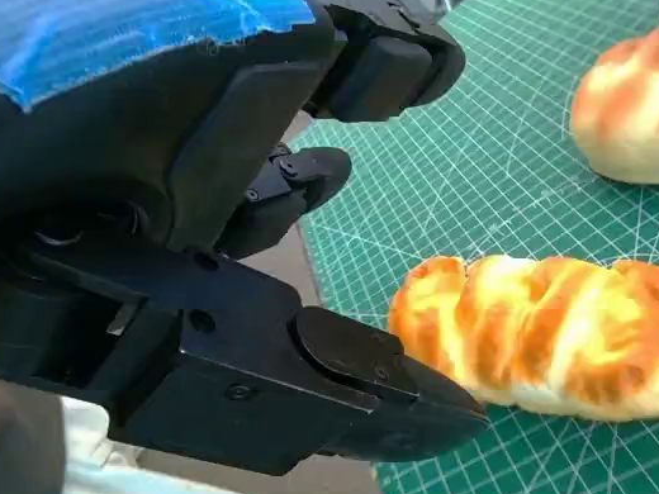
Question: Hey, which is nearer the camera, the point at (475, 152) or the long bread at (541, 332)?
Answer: long bread at (541, 332)

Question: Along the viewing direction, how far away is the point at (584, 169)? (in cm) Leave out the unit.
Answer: 26.5

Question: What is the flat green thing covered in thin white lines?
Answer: It looks like a cutting mat.

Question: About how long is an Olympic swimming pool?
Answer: 50 metres

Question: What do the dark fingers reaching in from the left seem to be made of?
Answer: They seem to be made of black plastic or metal parts held together with screws.

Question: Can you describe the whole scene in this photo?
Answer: A black robotic hand with jointed fingers reaches in from the left, with a patch of bright blue on top of it. To its right, two golden-brown bread-like items rest on a green surface marked with white grid lines. Part of a greyish surface and something pale can be seen at the lower left.

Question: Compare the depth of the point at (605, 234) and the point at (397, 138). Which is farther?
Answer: point at (397, 138)

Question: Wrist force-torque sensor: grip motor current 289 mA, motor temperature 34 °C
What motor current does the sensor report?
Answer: The grip motor current is 289 mA.

